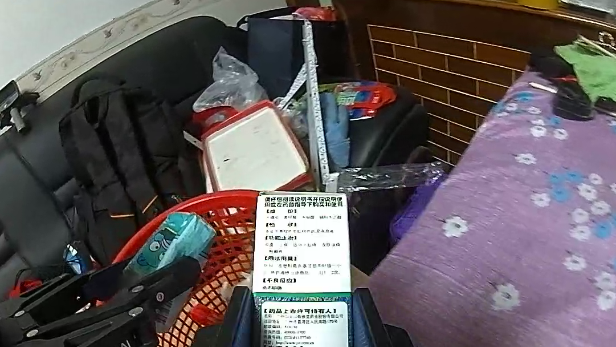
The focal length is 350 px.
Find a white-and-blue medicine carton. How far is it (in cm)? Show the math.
Location: (302, 298)
Endpoints: (253, 297), (351, 297)
Size in the image = 351 − 253 = 98 px
True size ≈ 3.3 cm
Distance = focal length × true size / size in the image = 350 × 3.3 / 98 = 11.8 cm
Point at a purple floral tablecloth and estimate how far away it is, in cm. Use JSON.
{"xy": [562, 269], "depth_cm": 22.6}
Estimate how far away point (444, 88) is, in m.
0.895
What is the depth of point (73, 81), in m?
0.954
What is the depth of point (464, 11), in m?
0.695
